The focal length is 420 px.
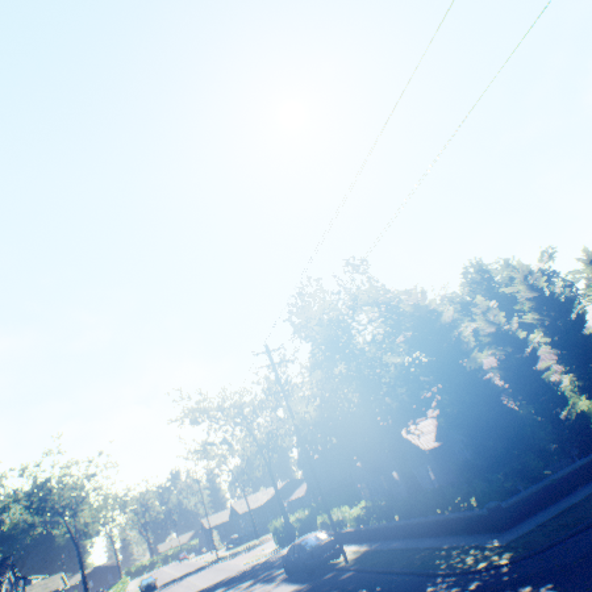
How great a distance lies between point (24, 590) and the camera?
50.9 meters

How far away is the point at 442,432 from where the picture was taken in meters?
32.3

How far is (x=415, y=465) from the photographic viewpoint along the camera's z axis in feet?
112

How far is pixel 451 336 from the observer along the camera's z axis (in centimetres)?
2085

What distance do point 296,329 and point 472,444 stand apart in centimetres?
1170

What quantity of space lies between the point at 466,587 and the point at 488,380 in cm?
937

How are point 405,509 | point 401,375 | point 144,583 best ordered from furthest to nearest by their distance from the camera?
point 144,583 > point 401,375 > point 405,509

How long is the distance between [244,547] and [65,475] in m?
29.7

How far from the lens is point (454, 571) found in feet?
43.3

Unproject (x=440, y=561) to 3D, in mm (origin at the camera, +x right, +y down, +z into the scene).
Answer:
(4983, 9262, 14924)

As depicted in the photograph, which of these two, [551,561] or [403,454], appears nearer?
[551,561]

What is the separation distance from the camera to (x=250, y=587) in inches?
1014

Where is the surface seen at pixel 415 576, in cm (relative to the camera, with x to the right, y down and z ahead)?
(407, 971, 1475)

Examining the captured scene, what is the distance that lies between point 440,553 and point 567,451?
30.1 feet

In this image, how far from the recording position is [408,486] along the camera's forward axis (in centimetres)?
2471

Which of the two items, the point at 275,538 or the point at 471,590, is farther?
the point at 275,538

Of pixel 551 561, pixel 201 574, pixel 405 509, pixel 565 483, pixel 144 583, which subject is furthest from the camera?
pixel 144 583

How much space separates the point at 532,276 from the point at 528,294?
132 centimetres

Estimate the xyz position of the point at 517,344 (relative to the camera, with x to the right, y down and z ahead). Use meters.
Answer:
(11.11, 2.46, 21.64)

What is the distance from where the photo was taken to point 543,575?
416 inches

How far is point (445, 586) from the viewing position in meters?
12.6

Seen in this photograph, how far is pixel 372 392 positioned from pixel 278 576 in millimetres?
13211
